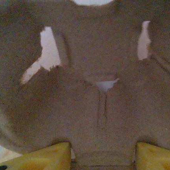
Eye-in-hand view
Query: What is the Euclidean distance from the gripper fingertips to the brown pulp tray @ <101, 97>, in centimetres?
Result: 3.2 cm, roughly.
